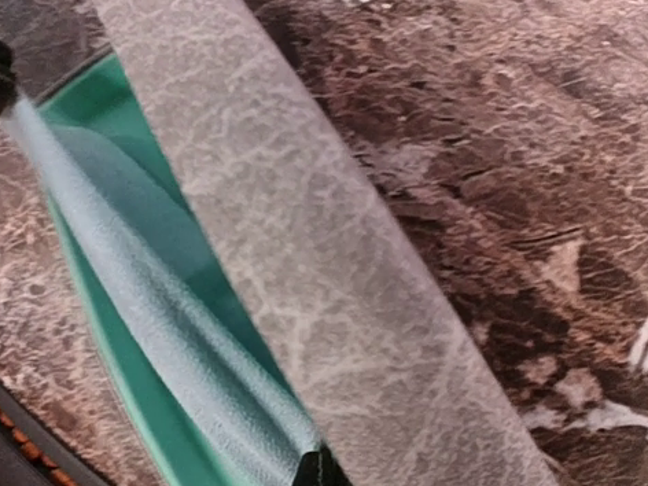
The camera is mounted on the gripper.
Judging from the image, how far is the surface at <186, 416> from the surface at <62, 290>? (in millimeters) Answer: 63 mm.
Report the depth value at the surface at <386, 129>. (in millimeters) Answer: 132 mm.
How far back from the lens is the surface at <612, 74>? (in millimeters) Answer: 125 mm.
